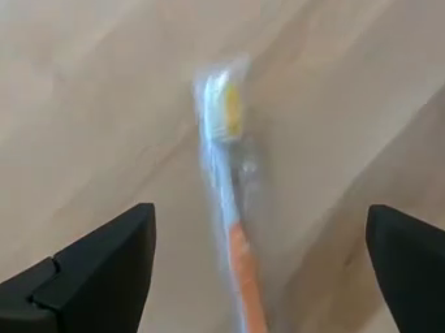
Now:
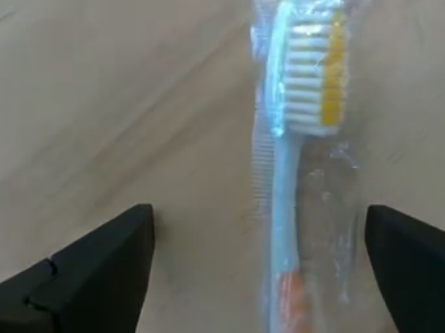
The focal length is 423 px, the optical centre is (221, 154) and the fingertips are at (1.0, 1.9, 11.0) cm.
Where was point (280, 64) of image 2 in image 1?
[207, 114]
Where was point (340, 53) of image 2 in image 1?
[234, 95]
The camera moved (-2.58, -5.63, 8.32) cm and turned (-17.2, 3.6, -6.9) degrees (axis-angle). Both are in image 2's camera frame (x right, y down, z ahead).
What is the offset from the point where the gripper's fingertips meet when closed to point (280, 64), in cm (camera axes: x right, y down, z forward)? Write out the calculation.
Same point in image 1: (207, 114)
Lens distortion: small
Without the rotation = (207, 114) rotated by (17.2, -3.6, 6.9) degrees = (191, -26)
Parallax in y = -26 − 64 = -90 px
Pixels from centre = -26 − 154 = -180 px
Depth = (focal length × move down − pixels from centre × move ahead) / parallax = (423 × (-5.63) − (-180) × 8.32) / (-90) = (-2381.49 − (-1497.6)) / (-90) = -883.89 / (-90) = 9.8 cm
Right of the camera = (x − centre x) × depth / focal length = (280 − 221) × 9.8 / 423 = 1.4 cm
Down from the camera = (y − centre y) × depth / focal length = (64 − 154) × 9.8 / 423 = -2.1 cm
From the fingertips = (right, down, depth) − fingertips = (1.4, -2.1, 9.8) − (1.0, 1.9, 11.0) = (0.4, -4.0, -1.2) cm
Between the fingers? no
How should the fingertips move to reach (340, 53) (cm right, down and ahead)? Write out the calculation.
Same point in image 1: (234, 95)
Lens distortion: small
Without the rotation = (234, 95) rotated by (17.2, -3.6, 6.9) degrees = (223, -44)
Parallax in x = 223 − 340 = -117 px
Pixels from centre = 223 − 221 = 2 px
Depth = (focal length × move right − pixels from centre × move ahead) / parallax = (423 × (-2.58) − 2 × 8.32) / (-117) = (-1091.34 − 16.64) / (-117) = -1107.98 / (-117) = 9.5 cm
Right of the camera = (x − centre x) × depth / focal length = (340 − 221) × 9.5 / 423 = 2.7 cm
Down from the camera = (y − centre y) × depth / focal length = (53 − 154) × 9.5 / 423 = -2.3 cm
From the fingertips = (right, down, depth) − fingertips = (2.7, -2.3, 9.5) − (1.0, 1.9, 11.0) = (1.7, -4.2, -1.5) cm
Between the fingers? no
